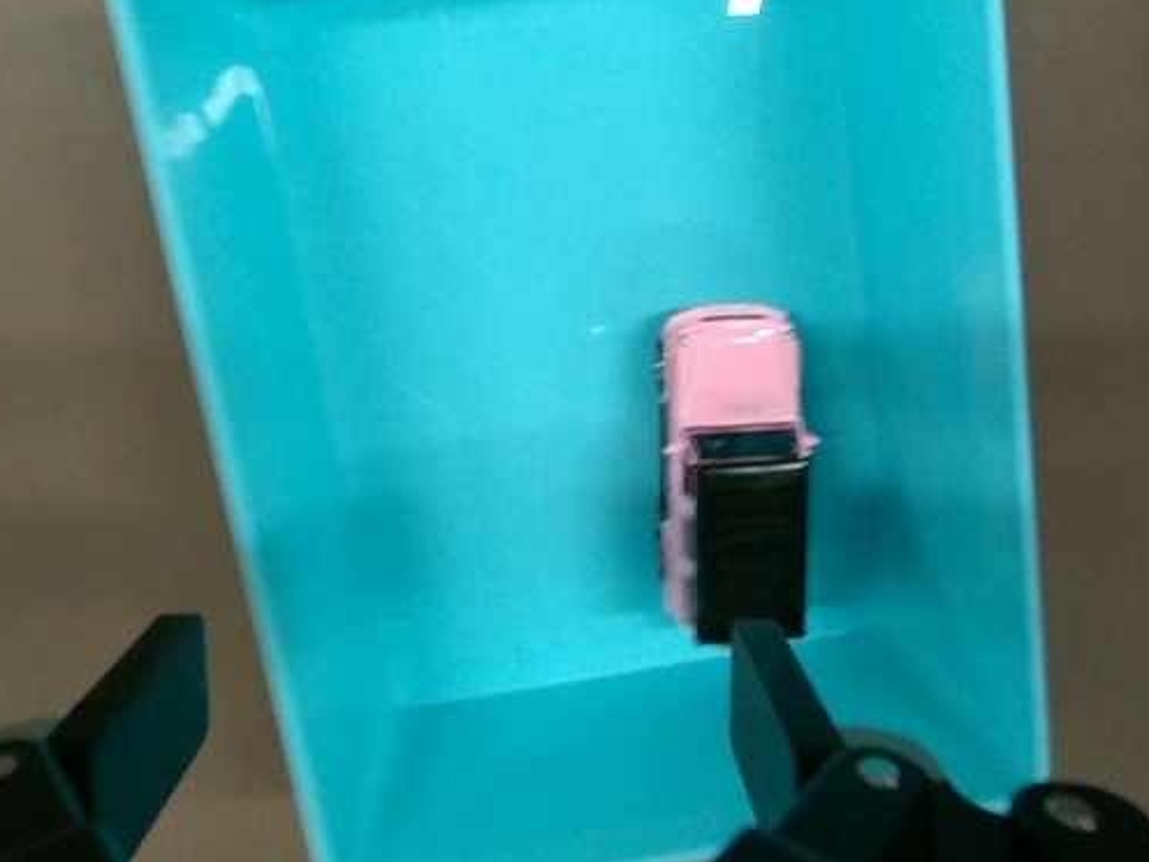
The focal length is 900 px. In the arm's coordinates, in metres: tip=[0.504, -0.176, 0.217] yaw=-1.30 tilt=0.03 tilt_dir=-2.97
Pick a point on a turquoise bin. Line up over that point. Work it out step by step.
Turquoise bin: pixel (485, 218)
Where the gripper would land: (503, 412)
Offset right in the image ≈ -0.005 m
Offset up in the image ≈ 0.070 m
Image right, in the arm's axes = (cos(yaw), sin(yaw)) = (cos(-1.30), sin(-1.30)) = (0.267, -0.964)
Image up, in the arm's axes = (-sin(yaw), cos(yaw)) = (0.964, 0.267)
Move = offset right * image right + offset up * image up = -0.005 * (0.267, -0.964) + 0.070 * (0.964, 0.267) = (0.066, 0.024) m
Target = tip + move = (0.504, -0.176) + (0.066, 0.024) = (0.570, -0.152) m
Length of the move = sqrt(0.066^2 + 0.024^2) = 0.070 m
Lined up already (within 0.02 m)? 0.070 >= 0.02, so no
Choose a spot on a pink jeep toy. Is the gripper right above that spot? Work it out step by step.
Pink jeep toy: pixel (728, 450)
Where the gripper would land: (503, 412)
Offset right in the image ≈ 0.067 m
Offset up in the image ≈ 0.005 m, after correcting for the viewing angle (in raw pixels, the point is below the landing spot)
Image right, in the arm's axes = (cos(yaw), sin(yaw)) = (cos(-1.30), sin(-1.30)) = (0.267, -0.964)
Image up, in the arm's axes = (-sin(yaw), cos(yaw)) = (0.964, 0.267)
Move = offset right * image right + offset up * image up = 0.067 * (0.267, -0.964) + 0.005 * (0.964, 0.267) = (0.023, -0.063) m
Target = tip + move = (0.504, -0.176) + (0.023, -0.063) = (0.527, -0.239) m
Length of the move = sqrt(0.023^2 + (-0.063)^2) = 0.067 m
Lined up (within 0.02 m)? 0.067 >= 0.02, so no
